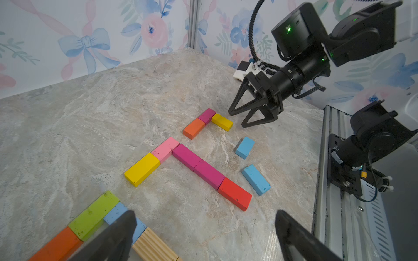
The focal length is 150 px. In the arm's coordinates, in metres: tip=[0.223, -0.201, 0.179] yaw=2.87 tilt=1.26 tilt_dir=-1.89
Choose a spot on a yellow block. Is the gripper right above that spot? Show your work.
Yellow block: pixel (222, 121)
Where the gripper would land: (189, 256)
Offset right in the image ≈ 0.071 m
Offset up in the image ≈ 0.279 m
Image right, in the arm's axes = (cos(yaw), sin(yaw)) = (cos(2.87), sin(2.87)) = (-0.963, 0.268)
Image up, in the arm's axes = (-sin(yaw), cos(yaw)) = (-0.268, -0.963)
Move = offset right * image right + offset up * image up = 0.071 * (-0.963, 0.268) + 0.279 * (-0.268, -0.963) = (-0.143, -0.250) m
Goal = tip + move = (0.223, -0.201) + (-0.143, -0.250) = (0.080, -0.451) m
Distance to move = sqrt((-0.143)^2 + (-0.250)^2) = 0.288 m
Lined up (within 0.02 m)? 0.288 >= 0.02, so no
